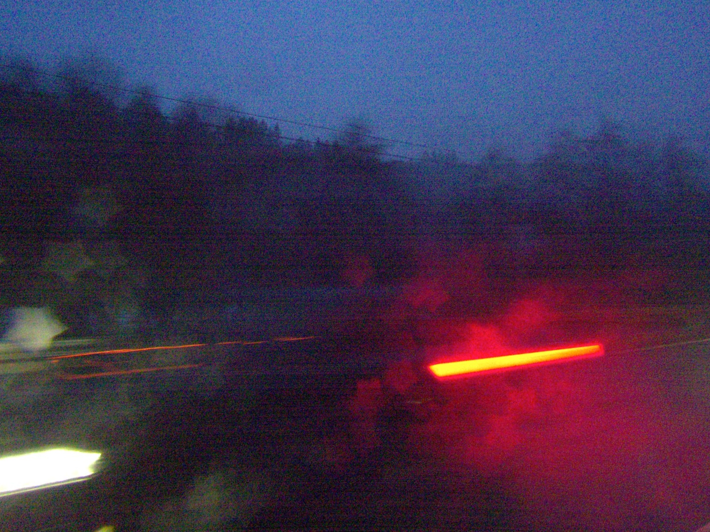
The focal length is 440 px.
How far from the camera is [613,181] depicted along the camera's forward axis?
34.7 meters

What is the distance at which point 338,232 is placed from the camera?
26.0 m

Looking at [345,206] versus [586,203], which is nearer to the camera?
[345,206]

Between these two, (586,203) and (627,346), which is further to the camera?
(586,203)

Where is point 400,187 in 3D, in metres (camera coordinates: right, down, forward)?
(3.46, -5.68, 33.01)

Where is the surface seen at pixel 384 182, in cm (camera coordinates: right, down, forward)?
(180, -483, 2652)

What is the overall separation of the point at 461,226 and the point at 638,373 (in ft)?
170

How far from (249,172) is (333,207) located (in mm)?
13609

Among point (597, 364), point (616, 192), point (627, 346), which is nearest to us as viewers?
point (597, 364)

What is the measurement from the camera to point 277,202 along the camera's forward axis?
3885 cm

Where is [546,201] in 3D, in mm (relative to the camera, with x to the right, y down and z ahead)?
(16439, -5328, 37705)

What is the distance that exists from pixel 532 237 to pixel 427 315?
43.2m

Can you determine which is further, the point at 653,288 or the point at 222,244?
the point at 653,288

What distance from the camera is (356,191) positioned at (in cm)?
2763

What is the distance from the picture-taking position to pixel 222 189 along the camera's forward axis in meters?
35.9

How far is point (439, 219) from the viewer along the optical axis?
6568 cm

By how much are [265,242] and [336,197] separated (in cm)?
981

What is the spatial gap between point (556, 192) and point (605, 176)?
4241 mm

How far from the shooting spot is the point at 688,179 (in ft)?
147

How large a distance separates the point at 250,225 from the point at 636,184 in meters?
32.8

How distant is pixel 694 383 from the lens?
5696mm

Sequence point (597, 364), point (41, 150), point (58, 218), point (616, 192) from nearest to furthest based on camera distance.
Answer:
point (597, 364) → point (41, 150) → point (58, 218) → point (616, 192)

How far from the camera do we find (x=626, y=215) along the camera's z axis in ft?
115
